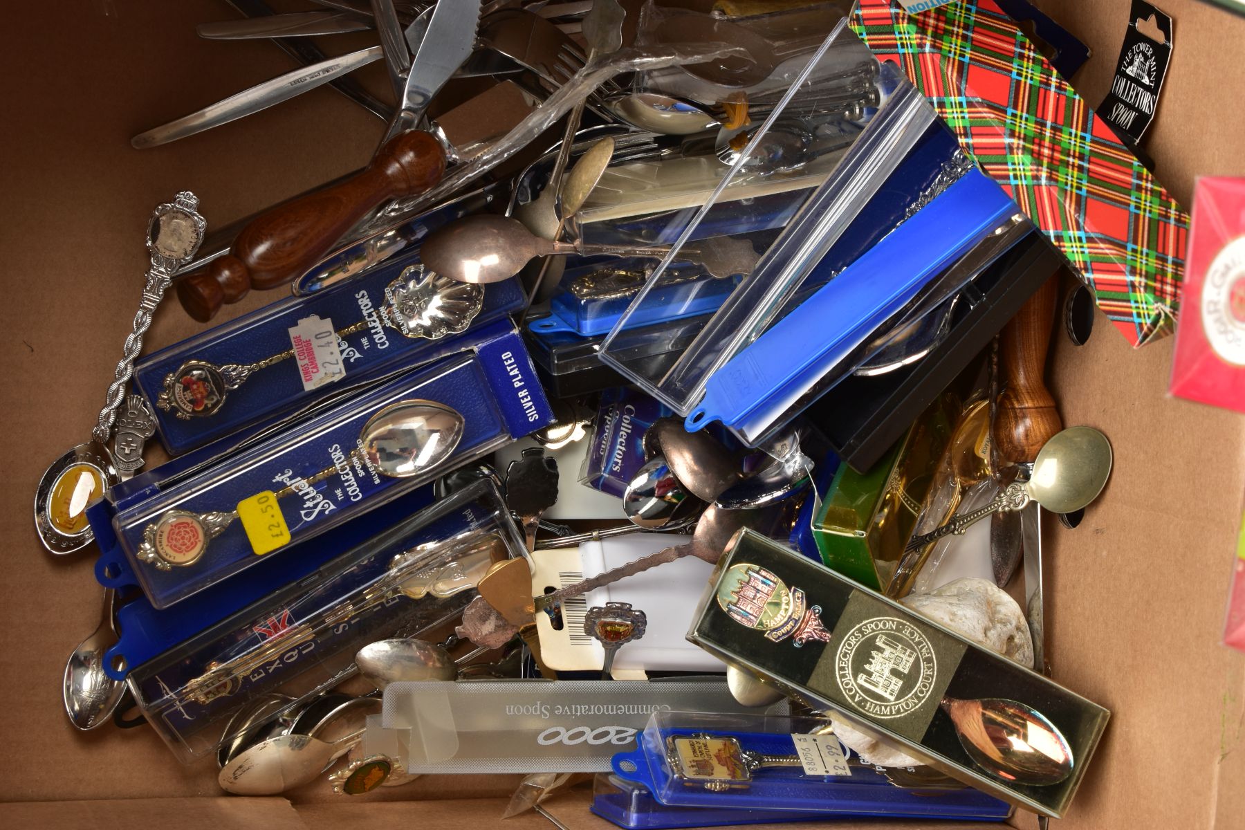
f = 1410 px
Operator: The collector spoon @ (x=135, y=417), the blue plastic spoon case @ (x=320, y=448): bigger?
Robot: the blue plastic spoon case
Operator: How wide does the wooden handled utensil @ (x=1022, y=417) measure?
Robot: about 0.8 inches
Operator: open gripper how much for the blue plastic spoon case @ (x=320, y=448)?
Robot: about 1.3 inches
